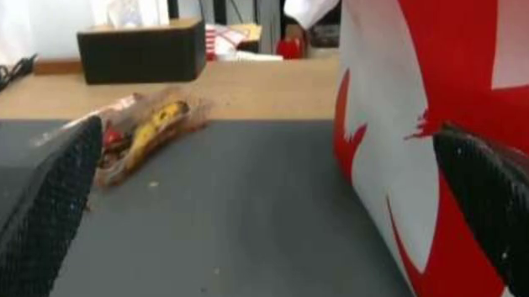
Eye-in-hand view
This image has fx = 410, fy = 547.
* **length estimate for the tissue box at (162,54):** 0.237 meters
* **lens-to-tissue box at (162,54) distance:** 0.748 meters
